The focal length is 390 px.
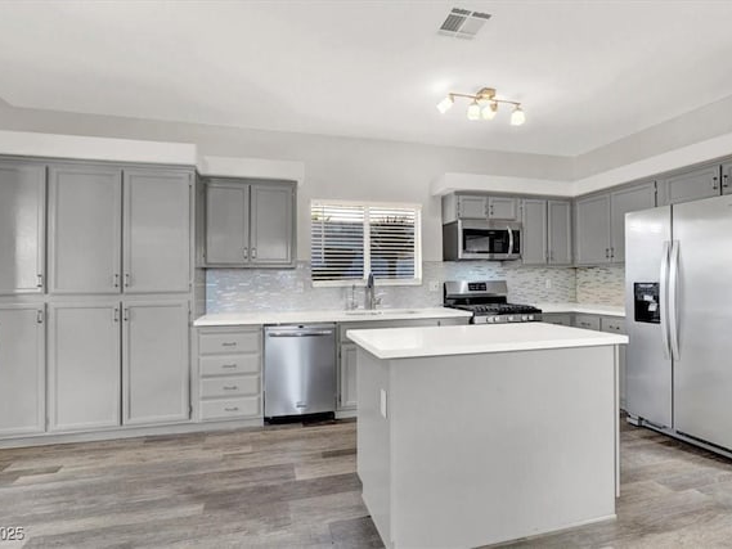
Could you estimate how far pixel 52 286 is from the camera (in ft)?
10.0

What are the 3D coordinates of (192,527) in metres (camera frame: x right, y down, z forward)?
(-0.91, 1.32, 2.02)

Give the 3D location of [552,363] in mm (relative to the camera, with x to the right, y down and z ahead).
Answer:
(940, 448, 1969)

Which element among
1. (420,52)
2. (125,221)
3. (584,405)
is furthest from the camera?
(125,221)

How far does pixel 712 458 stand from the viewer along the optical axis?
2.78 meters

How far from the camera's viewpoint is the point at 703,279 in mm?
2856

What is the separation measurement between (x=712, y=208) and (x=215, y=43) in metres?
3.66

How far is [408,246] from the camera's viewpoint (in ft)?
14.9

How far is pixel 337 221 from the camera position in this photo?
432 cm

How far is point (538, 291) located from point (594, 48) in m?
2.99

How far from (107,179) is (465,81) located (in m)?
3.00

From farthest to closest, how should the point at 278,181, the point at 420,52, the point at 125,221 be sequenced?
the point at 278,181, the point at 125,221, the point at 420,52

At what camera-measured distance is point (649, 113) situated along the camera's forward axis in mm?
3785

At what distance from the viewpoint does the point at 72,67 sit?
287 cm

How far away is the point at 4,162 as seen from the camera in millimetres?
2987

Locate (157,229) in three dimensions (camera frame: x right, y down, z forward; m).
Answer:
(-1.76, -0.38, 3.26)

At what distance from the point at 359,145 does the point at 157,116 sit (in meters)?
2.04

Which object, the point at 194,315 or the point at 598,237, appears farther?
the point at 598,237

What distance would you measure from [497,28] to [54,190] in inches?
136

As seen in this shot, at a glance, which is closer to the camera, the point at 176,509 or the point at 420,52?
the point at 176,509

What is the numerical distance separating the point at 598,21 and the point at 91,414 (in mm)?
4572

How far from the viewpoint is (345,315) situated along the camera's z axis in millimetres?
3789

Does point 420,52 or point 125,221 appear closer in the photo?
point 420,52
